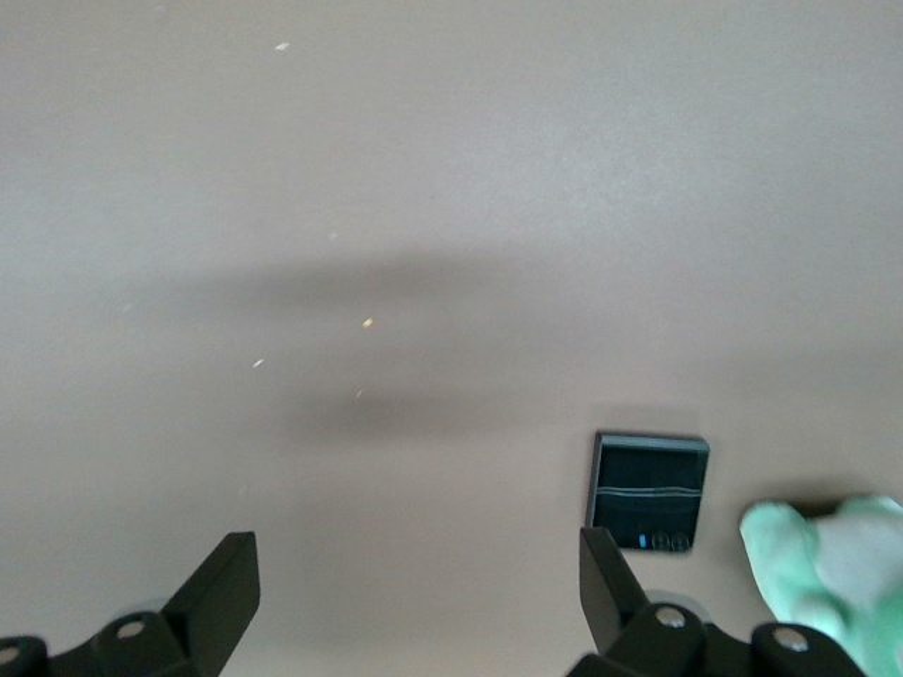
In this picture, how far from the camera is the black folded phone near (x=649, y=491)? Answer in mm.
371 mm
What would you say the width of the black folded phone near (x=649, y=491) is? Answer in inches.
3.0 in
